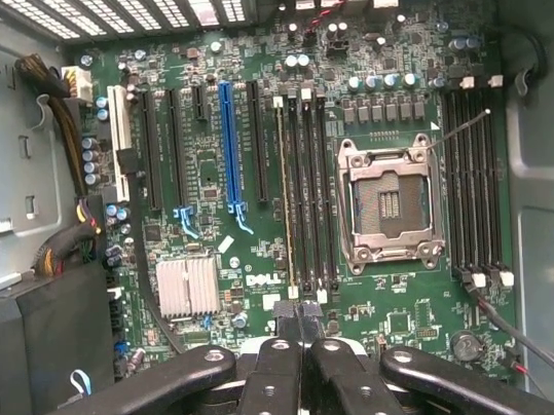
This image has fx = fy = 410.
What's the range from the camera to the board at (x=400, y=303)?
31.3 centimeters
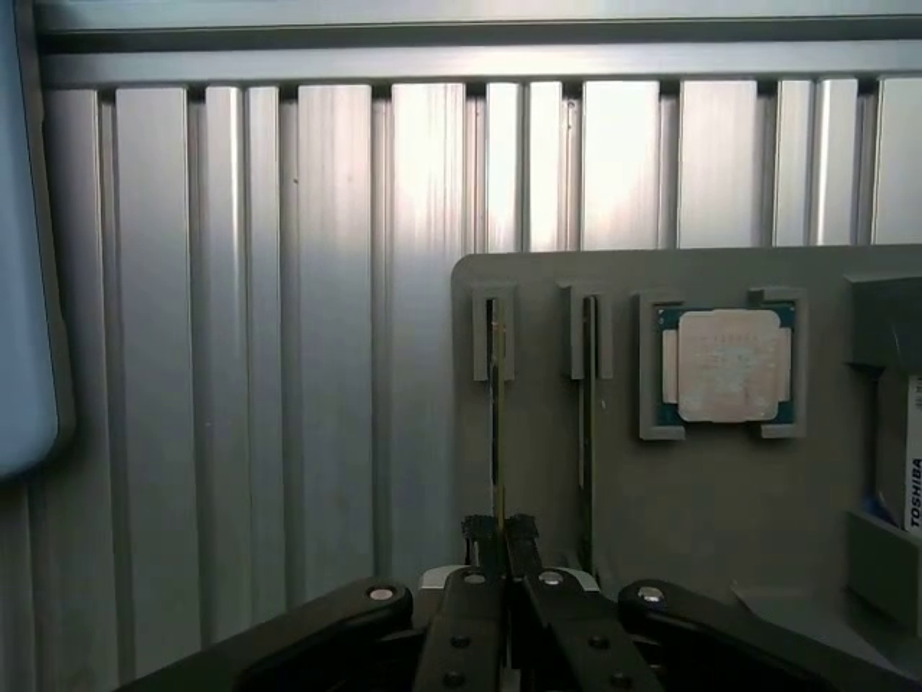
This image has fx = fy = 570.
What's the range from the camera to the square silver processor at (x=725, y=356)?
21.7 centimeters
